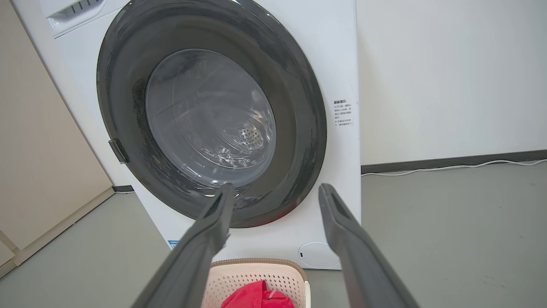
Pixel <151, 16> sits 12.9 in from the camera.
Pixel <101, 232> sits 38.4 in from the camera.
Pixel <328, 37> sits 12.8 in from the camera.
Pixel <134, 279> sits 27.7 in from the camera.
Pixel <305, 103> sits 13.4 in from the camera.
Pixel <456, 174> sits 31.2 in from the camera.
